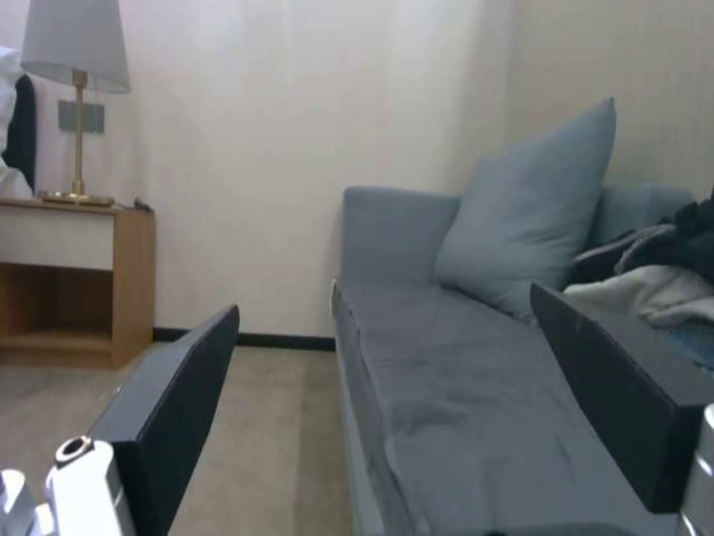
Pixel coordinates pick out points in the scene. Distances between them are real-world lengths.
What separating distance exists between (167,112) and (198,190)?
0.280 m

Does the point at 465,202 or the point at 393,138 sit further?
the point at 393,138

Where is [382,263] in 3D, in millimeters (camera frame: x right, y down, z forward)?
(110, -4, 1545)

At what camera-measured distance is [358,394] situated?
53.6cm

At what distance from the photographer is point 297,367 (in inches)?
59.13

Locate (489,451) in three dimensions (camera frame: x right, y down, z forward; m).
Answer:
(0.122, 0.129, 0.334)

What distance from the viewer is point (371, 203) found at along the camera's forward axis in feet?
5.093

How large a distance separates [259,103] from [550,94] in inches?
47.78

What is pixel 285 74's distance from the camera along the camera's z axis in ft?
5.335

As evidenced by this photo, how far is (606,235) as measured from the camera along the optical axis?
0.918m

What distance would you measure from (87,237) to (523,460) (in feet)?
4.719

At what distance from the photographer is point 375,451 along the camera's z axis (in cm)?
38.0

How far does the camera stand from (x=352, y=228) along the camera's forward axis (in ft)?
5.091

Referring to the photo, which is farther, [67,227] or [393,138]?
[393,138]

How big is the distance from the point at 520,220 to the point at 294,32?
115.6 centimetres

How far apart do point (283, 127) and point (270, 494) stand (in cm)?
119.4

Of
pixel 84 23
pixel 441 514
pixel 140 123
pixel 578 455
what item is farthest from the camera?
pixel 140 123

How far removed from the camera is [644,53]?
103.6 centimetres

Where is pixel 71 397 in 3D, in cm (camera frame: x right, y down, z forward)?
(-87.1, 30.4, 111.1)

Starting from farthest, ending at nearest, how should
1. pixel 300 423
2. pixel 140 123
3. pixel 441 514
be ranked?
pixel 140 123 → pixel 300 423 → pixel 441 514

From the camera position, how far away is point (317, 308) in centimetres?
170.5

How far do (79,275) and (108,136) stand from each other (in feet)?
1.507

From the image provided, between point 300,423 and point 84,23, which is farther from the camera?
point 84,23
